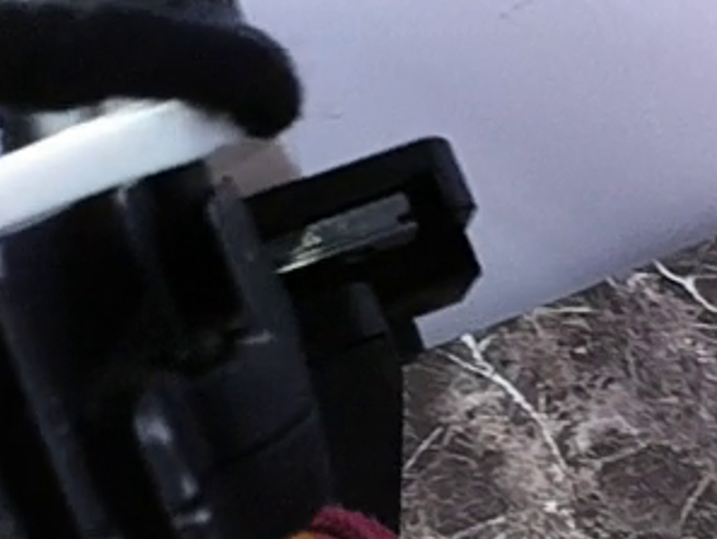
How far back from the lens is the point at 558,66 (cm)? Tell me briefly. 58.9 centimetres from the camera.
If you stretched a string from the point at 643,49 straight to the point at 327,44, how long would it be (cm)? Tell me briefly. roughly 24.2 centimetres
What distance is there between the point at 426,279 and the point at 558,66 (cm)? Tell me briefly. The distance is about 50.0 centimetres.
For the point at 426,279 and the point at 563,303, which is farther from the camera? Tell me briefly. The point at 563,303 is farther.
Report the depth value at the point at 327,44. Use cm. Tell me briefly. Approximately 55.5 centimetres.
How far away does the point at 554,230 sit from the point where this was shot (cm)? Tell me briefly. Roughly 65.2 centimetres.
